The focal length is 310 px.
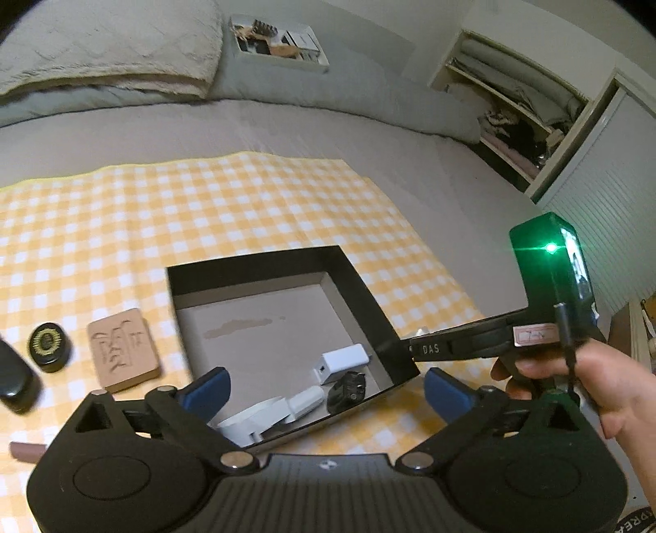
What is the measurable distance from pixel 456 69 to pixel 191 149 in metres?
1.490

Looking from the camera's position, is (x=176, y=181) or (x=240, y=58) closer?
(x=176, y=181)

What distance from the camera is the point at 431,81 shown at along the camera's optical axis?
1.304 metres

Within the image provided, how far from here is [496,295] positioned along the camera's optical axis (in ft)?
1.834

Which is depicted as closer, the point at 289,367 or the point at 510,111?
the point at 289,367

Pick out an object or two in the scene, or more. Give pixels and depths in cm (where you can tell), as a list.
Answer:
- tan carved block (122, 347): 23.9 cm
- round black tin (49, 345)
- white charger (342, 362): 29.7 cm
- grey bed (288, 132): 68.9 cm
- small black plug (347, 389): 26.9 cm

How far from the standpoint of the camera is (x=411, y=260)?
518 mm

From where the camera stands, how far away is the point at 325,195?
1.788ft

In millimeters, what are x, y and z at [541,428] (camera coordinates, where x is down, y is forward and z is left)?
(37, 65, -61)

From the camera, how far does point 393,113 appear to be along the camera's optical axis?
1010mm

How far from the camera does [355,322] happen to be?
351 mm

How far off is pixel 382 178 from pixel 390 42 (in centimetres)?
98.8

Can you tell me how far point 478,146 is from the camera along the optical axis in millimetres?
1256

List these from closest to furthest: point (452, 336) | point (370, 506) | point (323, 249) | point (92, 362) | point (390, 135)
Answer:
1. point (370, 506)
2. point (452, 336)
3. point (92, 362)
4. point (323, 249)
5. point (390, 135)

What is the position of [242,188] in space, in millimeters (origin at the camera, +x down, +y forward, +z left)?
(-181, 468, 140)

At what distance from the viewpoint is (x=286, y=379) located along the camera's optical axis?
11.89 inches

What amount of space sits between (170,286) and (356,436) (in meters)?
0.231

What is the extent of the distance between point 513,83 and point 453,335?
4.940 ft
